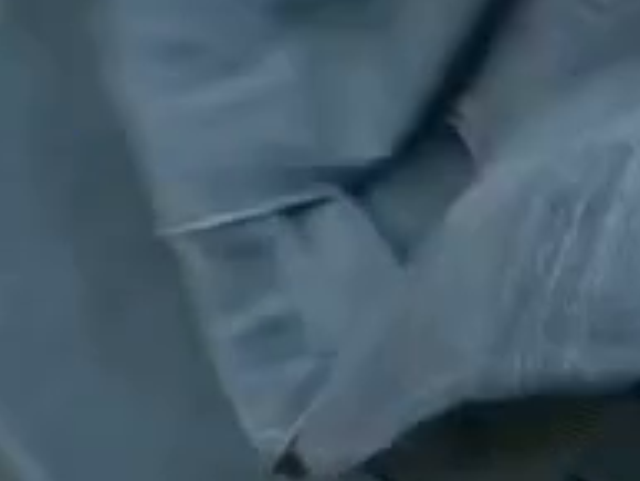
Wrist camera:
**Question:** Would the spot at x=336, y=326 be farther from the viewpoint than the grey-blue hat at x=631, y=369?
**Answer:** yes

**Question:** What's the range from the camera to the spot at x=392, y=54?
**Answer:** approx. 0.205m

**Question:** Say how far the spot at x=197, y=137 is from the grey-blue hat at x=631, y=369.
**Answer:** approx. 0.125m

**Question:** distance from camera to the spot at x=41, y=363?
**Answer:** approx. 0.237m

